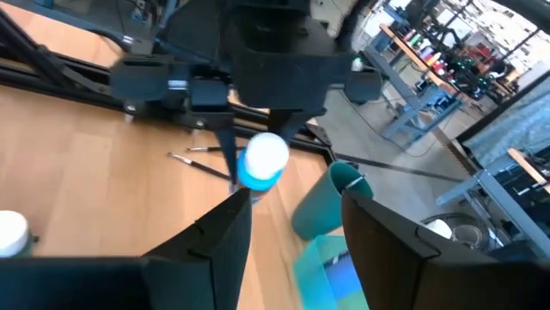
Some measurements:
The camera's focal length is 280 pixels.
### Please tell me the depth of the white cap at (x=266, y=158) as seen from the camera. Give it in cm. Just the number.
17.8

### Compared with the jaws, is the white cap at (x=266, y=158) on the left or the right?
left

